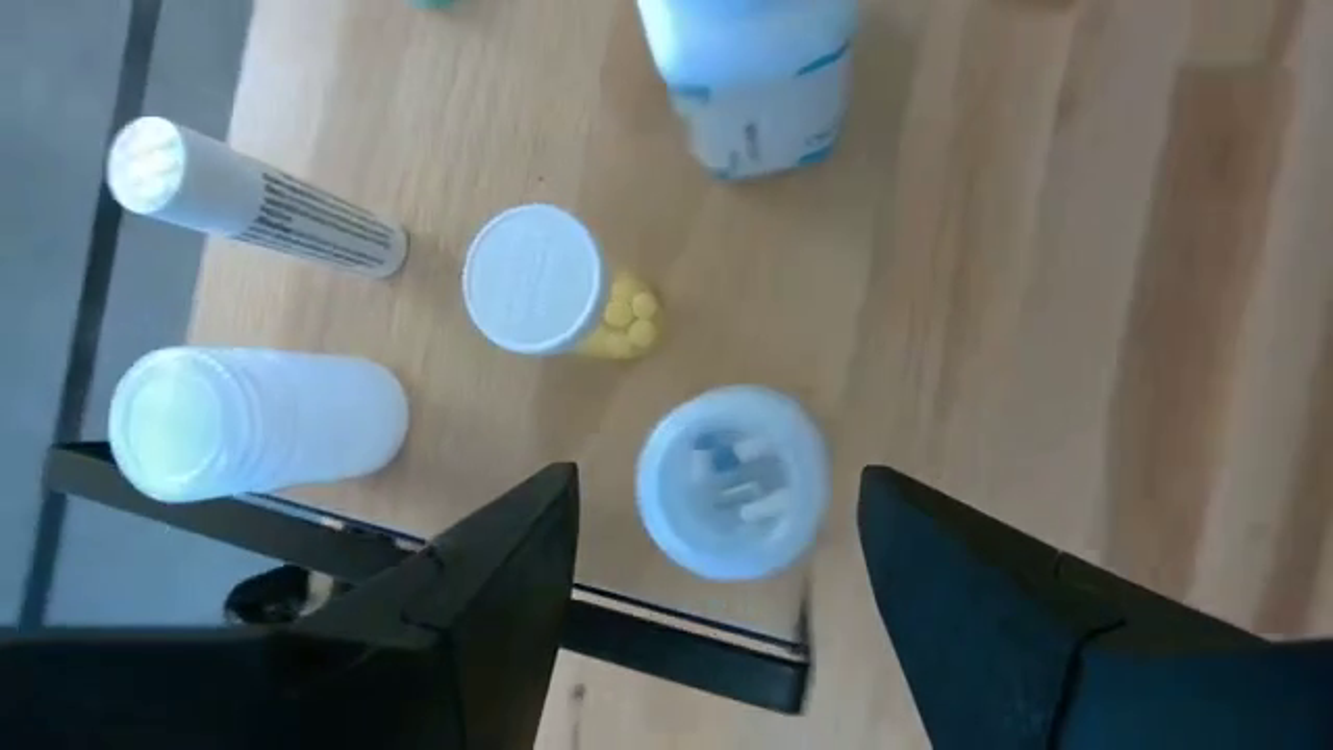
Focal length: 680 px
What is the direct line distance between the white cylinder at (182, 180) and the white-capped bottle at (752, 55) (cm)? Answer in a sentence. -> The segment joining the white cylinder at (182, 180) and the white-capped bottle at (752, 55) has a length of 10.5 cm.
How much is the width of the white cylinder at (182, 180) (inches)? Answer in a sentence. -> To grasp the white cylinder at (182, 180), the gripper must open about 0.6 in.
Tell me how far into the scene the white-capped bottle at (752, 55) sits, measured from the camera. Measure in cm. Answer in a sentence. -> The white-capped bottle at (752, 55) has a depth from the camera of 11.3 cm.
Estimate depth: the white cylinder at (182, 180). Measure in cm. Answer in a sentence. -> From where the picture was taken, the white cylinder at (182, 180) is about 12.2 cm away.
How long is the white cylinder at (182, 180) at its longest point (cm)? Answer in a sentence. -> Judging from the image, the white cylinder at (182, 180) is about 7.1 cm long.
